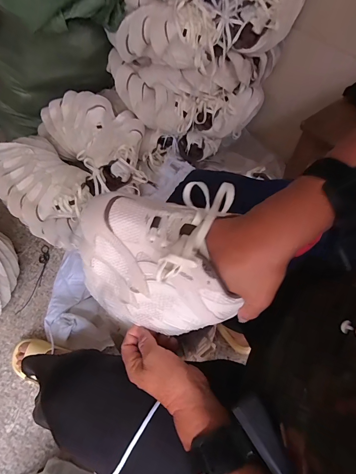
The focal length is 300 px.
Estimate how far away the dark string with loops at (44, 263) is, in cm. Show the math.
Opposite edges: (47, 245), (20, 312)
True size: about 23.1 cm
Apparent size = sqrt((47 - 20)^2 + (312 - 245)^2) = 72 px
Depth = focal length * true size / apparent size = 300 * 23.1 / 72 = 96.2 cm
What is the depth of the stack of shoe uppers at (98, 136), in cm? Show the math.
Opposite edges: (37, 133), (144, 133)
True size: about 32.0 cm
Apparent size = 144 - 37 = 107 px
Depth = focal length * true size / apparent size = 300 * 32.0 / 107 = 89.7 cm
